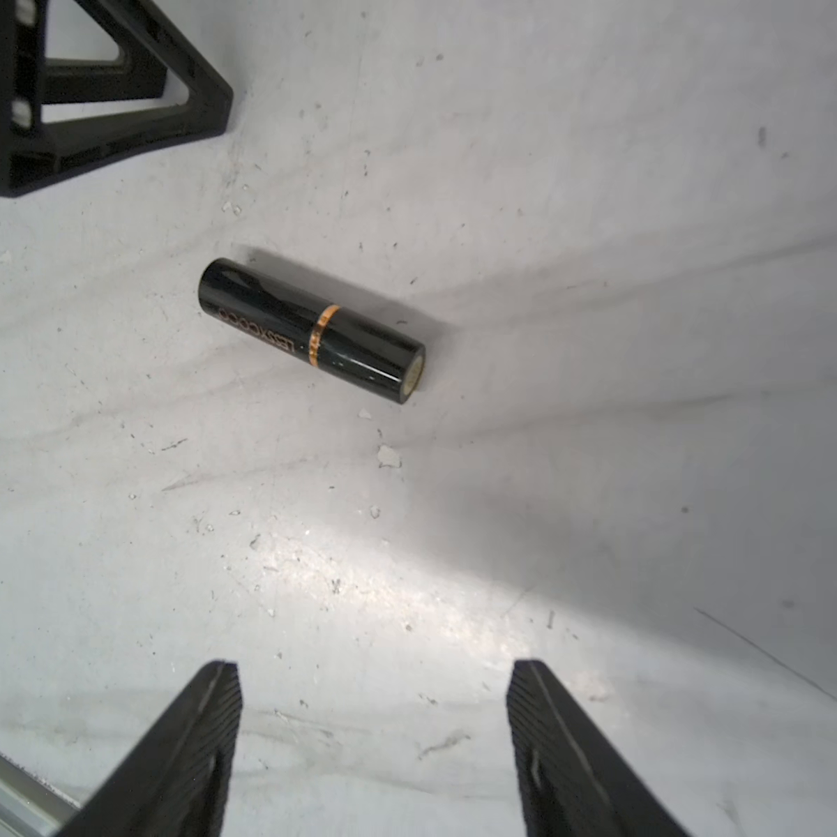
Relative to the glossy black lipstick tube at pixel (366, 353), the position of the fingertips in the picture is lower.
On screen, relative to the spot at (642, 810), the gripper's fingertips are higher.
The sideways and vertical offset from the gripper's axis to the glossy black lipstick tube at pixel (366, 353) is 0.3 cm left and 4.1 cm up.
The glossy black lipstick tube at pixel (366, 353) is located 8.2 cm from the end effector's fingertips.
